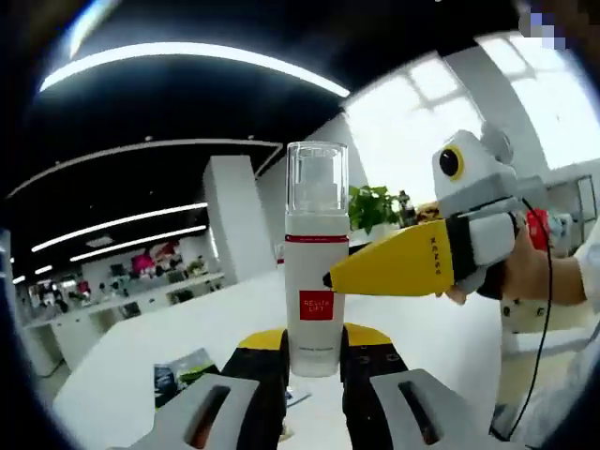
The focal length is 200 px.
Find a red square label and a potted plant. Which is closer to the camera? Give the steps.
Red square label: at (315, 302), depth ≈ 8.5 cm
Potted plant: at (373, 217), depth ≈ 93.8 cm
Compare the depths: 8.5 < 93.8
Answer: red square label
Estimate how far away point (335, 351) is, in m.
0.088
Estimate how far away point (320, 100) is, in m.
2.363
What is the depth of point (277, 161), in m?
3.602
